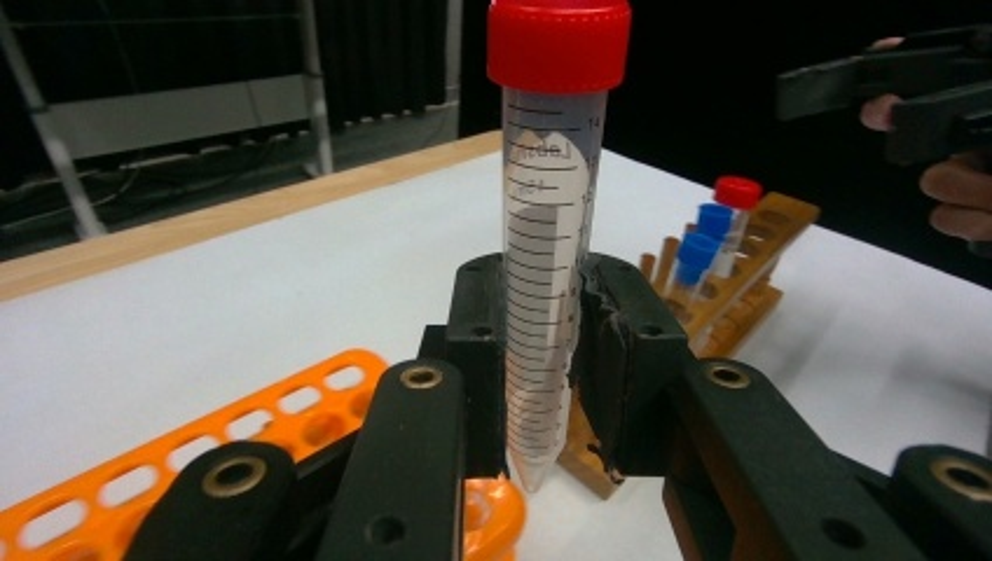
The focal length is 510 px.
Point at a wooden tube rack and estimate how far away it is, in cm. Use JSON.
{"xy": [787, 218], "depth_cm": 33.5}
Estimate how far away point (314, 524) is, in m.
0.063
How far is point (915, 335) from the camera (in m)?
0.383
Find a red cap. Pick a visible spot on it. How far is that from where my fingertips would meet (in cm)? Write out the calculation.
Where the fingertips would meet: pixel (539, 315), depth: about 11.4 cm
Red cap: pixel (555, 50), depth: about 6.5 cm
Ahead = object depth - fingertip depth = 6.5 - 11.4 = -4.9 cm
Right of the fingertips: about -0.2 cm
Down from the fingertips: about -3.7 cm
Straight-line distance = sqrt(ahead^2 + right^2 + down^2) = sqrt((-4.9)^2 + (-0.2)^2 + (-3.7)^2) = 6.1 cm
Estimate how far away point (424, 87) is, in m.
2.623
